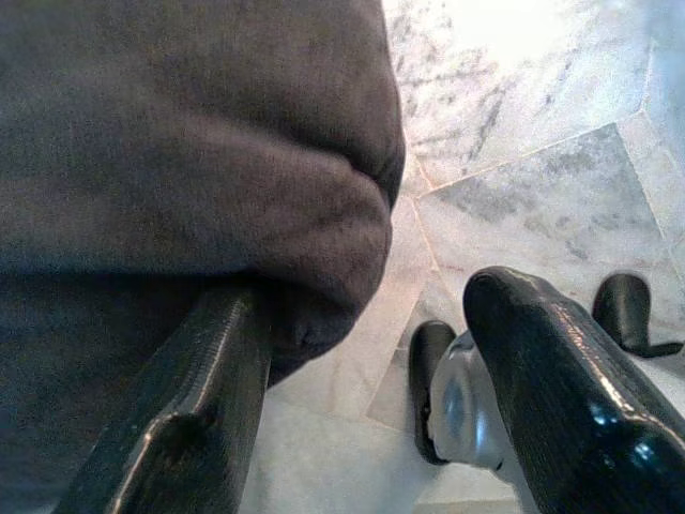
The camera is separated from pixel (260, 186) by 8.4 cm.
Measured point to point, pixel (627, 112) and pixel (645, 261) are 21.5 cm apart.
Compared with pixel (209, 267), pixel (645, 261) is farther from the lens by 54.1 cm.
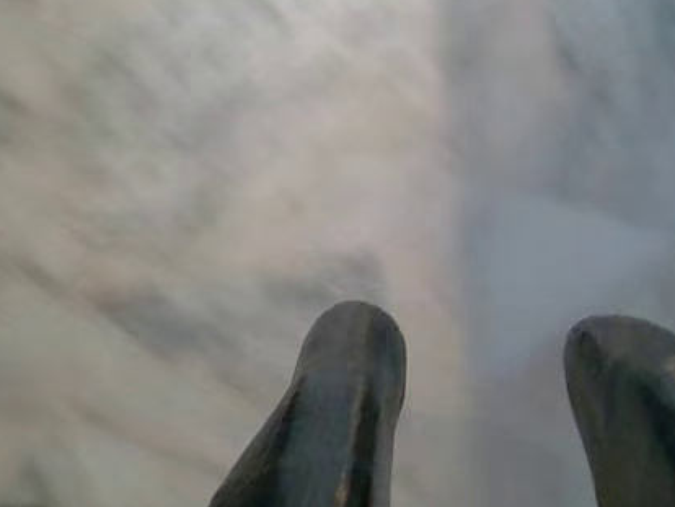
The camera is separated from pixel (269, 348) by 63.9 cm.
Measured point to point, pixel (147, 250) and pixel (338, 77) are 25.8 cm apart.
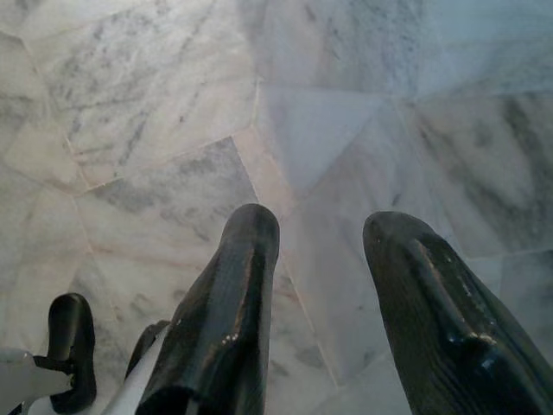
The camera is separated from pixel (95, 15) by 66.6 cm.
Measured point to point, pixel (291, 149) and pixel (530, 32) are 59.7 cm apart.
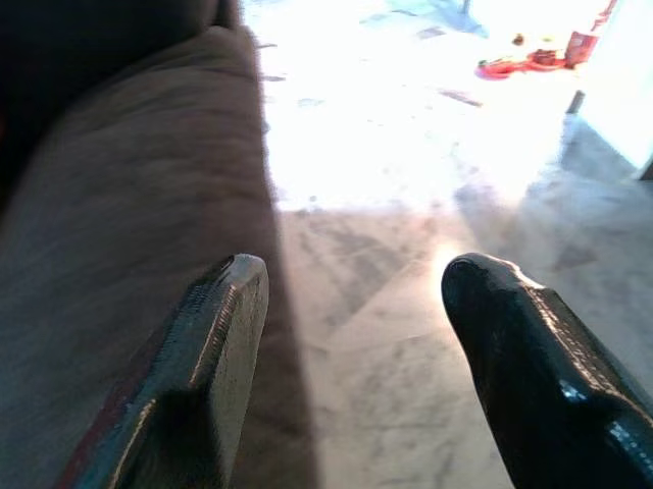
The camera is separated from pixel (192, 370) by 5.9 cm.
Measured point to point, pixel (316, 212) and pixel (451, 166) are 42.2 cm apart.
